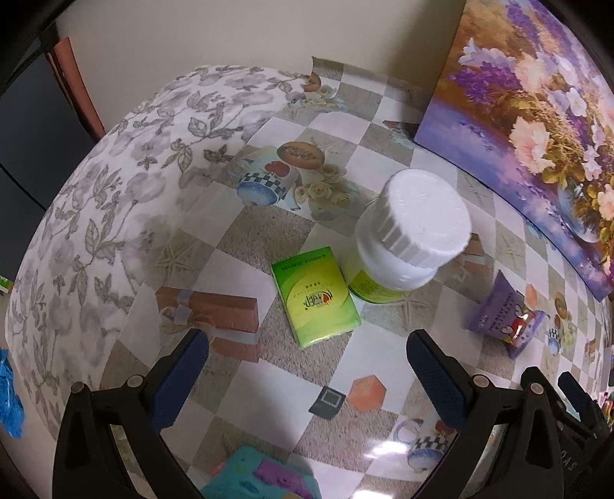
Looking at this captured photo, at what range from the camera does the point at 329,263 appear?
0.17 metres

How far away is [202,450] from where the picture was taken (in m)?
0.13

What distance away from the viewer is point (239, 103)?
0.27m

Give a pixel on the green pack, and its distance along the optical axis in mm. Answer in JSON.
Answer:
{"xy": [316, 301], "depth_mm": 158}

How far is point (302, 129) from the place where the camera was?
0.828ft

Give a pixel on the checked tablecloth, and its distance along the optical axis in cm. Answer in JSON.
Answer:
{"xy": [388, 161], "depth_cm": 24.0}

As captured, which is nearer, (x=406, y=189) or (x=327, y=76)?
(x=406, y=189)

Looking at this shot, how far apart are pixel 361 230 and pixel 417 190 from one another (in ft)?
0.13

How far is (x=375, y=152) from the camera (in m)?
0.24

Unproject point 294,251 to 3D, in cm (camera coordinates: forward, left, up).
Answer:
(19.6, 0.9, 1.0)

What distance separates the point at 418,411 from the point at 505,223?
0.25 meters

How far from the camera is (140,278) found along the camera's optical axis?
17.9cm

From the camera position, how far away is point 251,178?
22.1cm

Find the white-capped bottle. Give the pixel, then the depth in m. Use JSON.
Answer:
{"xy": [407, 240], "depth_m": 0.093}

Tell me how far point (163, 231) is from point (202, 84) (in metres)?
0.31

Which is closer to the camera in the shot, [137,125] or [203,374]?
[203,374]

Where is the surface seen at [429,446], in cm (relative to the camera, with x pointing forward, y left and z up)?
(13.8, -10.8, -16.0)

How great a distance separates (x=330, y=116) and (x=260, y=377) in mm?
305

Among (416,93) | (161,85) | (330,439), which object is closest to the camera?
(330,439)

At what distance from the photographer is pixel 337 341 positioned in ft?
0.56
